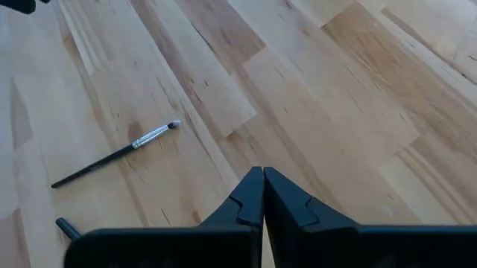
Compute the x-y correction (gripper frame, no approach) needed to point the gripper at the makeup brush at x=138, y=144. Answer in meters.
Left: 0.112 m, down: 0.036 m

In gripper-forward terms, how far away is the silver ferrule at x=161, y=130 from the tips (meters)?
0.121 m

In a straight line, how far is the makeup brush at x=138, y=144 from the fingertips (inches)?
6.6 in

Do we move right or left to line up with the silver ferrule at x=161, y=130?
Left

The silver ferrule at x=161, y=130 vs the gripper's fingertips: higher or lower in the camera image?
Higher

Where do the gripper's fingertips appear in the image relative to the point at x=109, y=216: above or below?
Above

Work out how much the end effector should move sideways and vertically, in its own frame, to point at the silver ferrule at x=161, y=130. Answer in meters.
Left: 0.089 m, down: 0.023 m

